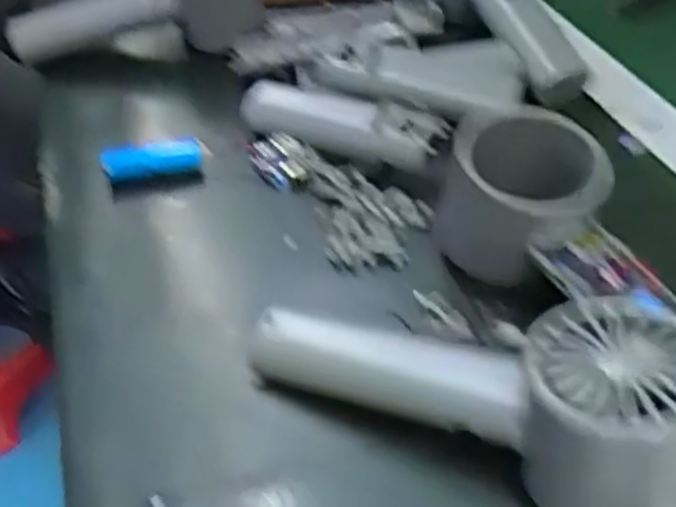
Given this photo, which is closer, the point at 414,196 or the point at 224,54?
the point at 414,196

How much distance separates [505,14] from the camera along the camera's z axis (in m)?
0.474

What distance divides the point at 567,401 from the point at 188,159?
24.3 cm

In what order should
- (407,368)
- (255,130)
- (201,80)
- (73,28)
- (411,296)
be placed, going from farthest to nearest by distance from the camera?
(73,28) → (201,80) → (255,130) → (411,296) → (407,368)

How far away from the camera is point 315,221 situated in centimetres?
38.0

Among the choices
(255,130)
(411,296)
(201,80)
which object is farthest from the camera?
(201,80)

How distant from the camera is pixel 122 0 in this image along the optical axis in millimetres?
500

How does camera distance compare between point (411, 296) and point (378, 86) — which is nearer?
point (411, 296)

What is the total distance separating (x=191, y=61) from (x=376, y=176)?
180 millimetres

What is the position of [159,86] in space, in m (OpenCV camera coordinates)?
(-0.115, -0.107, 0.497)

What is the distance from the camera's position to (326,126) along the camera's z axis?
1.329 feet

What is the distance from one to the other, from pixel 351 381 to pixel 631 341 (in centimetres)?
9.6

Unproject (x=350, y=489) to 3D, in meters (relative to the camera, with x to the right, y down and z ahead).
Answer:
(0.004, 0.084, 0.272)

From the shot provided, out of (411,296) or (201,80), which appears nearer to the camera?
(411,296)

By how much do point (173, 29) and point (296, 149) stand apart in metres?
0.160

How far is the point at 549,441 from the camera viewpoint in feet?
0.822

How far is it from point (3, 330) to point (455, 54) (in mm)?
918

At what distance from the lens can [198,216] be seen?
39.3cm

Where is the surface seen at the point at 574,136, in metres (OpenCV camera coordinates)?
(0.096, -0.047, 0.325)

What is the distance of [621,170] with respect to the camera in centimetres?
41.4

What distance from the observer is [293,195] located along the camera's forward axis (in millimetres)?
395

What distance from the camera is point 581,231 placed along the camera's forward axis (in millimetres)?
308

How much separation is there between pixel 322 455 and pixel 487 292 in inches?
4.15
